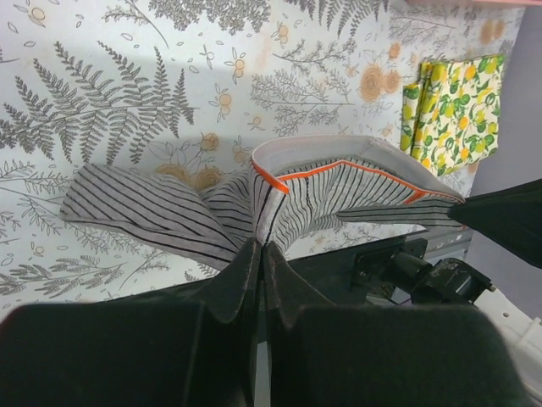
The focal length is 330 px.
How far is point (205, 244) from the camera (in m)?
0.220
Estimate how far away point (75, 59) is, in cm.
24.8
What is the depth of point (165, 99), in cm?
29.4
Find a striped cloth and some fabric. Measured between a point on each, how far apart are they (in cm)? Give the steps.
Striped cloth: at (303, 186), depth ≈ 21.6 cm
Fabric: at (452, 108), depth ≈ 52.2 cm
Difference in the image plane ≈ 30.8 cm
Depth difference = 52.2 - 21.6 = 30.6 cm
Distance = √(difference in the image plane² + depth difference²) = √(30.8² + 30.6²) = 43.4 cm
